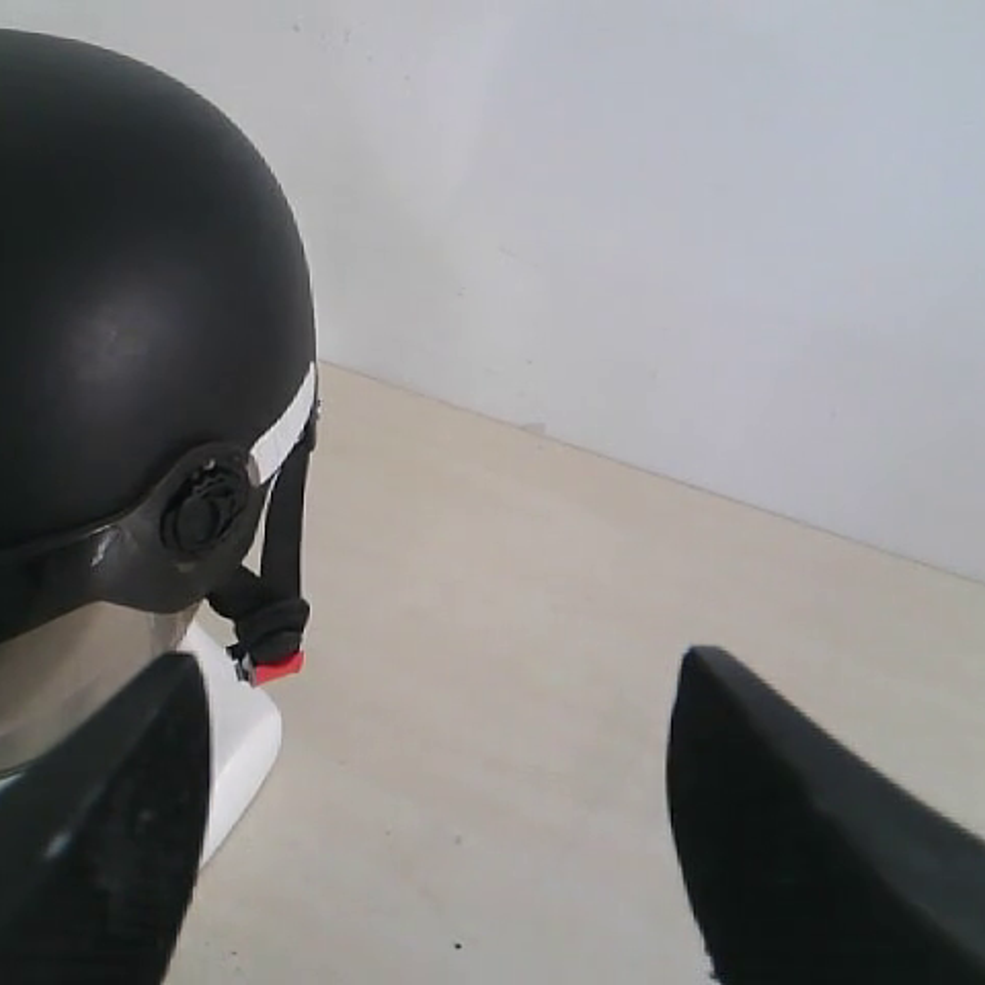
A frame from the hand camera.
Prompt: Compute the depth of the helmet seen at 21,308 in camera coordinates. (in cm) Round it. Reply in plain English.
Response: Depth: 29 cm.

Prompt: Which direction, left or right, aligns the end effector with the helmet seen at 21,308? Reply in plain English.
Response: It's left for the helmet seen at 21,308.

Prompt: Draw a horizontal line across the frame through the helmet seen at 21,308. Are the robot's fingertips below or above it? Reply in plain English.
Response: In the frame, the robot's fingertips are below the helmet seen at 21,308.

